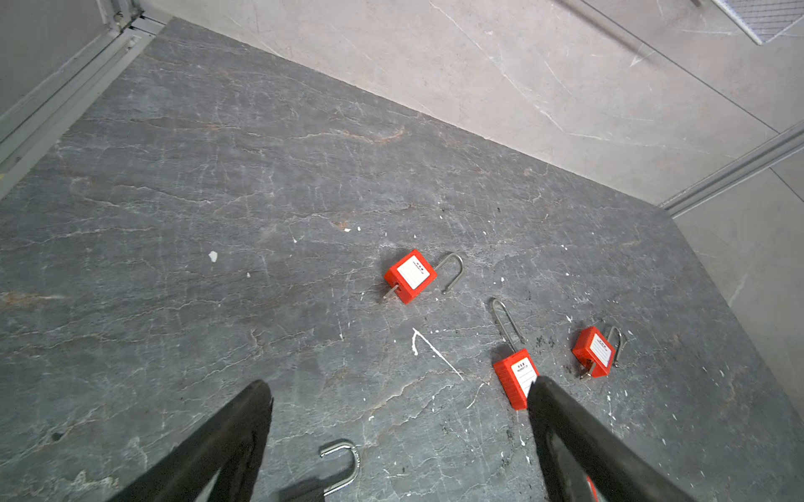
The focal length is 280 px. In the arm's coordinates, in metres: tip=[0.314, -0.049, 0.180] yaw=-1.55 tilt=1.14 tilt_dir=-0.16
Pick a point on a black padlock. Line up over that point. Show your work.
Black padlock: at (344, 462)
Going straight down, the gripper lands at: (318, 435)
Error right in the picture ≈ 0.022 m
Error up in the picture ≈ -0.016 m
Picture right, in the arm's axes = (cos(yaw), sin(yaw)) = (cos(-1.55), sin(-1.55)) = (0.021, -1.000)
Picture up, in the arm's axes = (-sin(yaw), cos(yaw)) = (1.000, 0.021)
Move = error right * picture right + error up * picture up = 0.022 * (0.021, -1.000) + (-0.016) * (1.000, 0.021) = (-0.016, -0.022) m
New position = tip + move = (0.314, -0.049) + (-0.016, -0.022) = (0.298, -0.071) m
Length of the move = sqrt((-0.016)^2 + (-0.022)^2) = 0.027 m
Lined up before the move (within 0.02 m)? 0.027 >= 0.02, so no
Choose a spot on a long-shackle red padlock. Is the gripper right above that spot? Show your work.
Long-shackle red padlock: at (513, 373)
Going straight down, the gripper lands at: (318, 435)
Error right in the picture ≈ 0.186 m
Error up in the picture ≈ 0.051 m
Picture right, in the arm's axes = (cos(yaw), sin(yaw)) = (cos(-1.55), sin(-1.55)) = (0.021, -1.000)
Picture up, in the arm's axes = (-sin(yaw), cos(yaw)) = (1.000, 0.021)
Move = error right * picture right + error up * picture up = 0.186 * (0.021, -1.000) + 0.051 * (1.000, 0.021) = (0.055, -0.185) m
New position = tip + move = (0.314, -0.049) + (0.055, -0.185) = (0.369, -0.234) m
Length of the move = sqrt(0.055^2 + (-0.185)^2) = 0.193 m
Lined up (within 0.02 m)? 0.193 >= 0.02, so no
